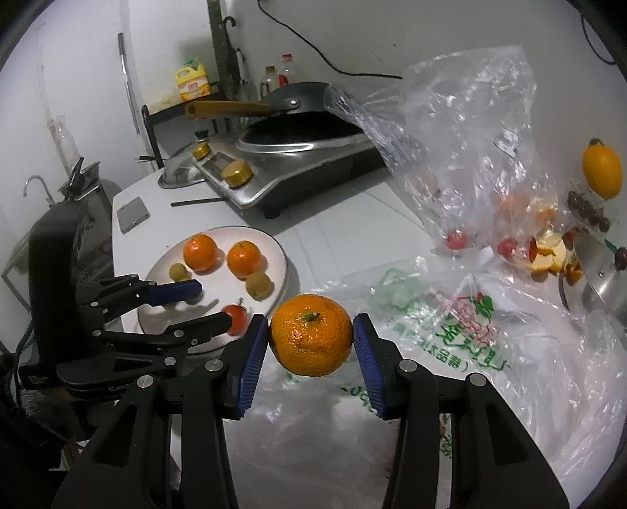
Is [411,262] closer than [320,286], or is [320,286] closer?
[411,262]

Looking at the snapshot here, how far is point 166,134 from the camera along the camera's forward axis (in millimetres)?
967

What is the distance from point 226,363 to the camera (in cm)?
7.9

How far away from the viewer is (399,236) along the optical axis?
0.993 ft

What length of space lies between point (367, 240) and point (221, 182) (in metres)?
0.229

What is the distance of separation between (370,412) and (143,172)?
1.619m

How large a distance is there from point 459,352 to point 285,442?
167 mm

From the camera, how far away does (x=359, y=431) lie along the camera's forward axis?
0.144 meters

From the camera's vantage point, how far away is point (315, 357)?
104 mm

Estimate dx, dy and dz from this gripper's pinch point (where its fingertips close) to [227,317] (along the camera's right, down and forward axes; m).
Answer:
(-0.065, 0.011, 0.047)

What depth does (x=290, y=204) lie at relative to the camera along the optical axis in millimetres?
367

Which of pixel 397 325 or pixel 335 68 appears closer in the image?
pixel 397 325

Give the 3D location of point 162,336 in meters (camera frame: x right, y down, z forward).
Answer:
(-0.096, 0.052, 0.130)

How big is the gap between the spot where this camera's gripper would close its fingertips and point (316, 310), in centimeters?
1.7

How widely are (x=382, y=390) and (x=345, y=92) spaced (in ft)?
1.492

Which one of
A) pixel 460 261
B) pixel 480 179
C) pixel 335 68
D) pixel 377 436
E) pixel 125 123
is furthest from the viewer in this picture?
pixel 125 123

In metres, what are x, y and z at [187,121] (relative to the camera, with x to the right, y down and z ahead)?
(-0.633, -0.693, 0.987)

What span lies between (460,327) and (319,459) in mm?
167

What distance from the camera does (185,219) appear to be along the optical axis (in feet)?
1.303

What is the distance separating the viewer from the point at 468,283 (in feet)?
0.597

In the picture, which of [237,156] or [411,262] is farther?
[237,156]

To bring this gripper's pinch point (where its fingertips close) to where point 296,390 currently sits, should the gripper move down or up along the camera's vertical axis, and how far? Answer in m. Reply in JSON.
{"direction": "down", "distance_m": 0.072}

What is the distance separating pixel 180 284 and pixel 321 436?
17.8 cm

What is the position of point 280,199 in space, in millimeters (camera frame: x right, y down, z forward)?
(-42, -81, 334)

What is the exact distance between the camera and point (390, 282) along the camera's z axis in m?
0.211

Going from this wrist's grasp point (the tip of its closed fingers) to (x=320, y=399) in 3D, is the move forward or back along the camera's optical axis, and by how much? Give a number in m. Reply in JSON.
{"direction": "forward", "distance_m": 0.038}

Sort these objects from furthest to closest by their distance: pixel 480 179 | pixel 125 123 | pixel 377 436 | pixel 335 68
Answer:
pixel 125 123, pixel 335 68, pixel 480 179, pixel 377 436
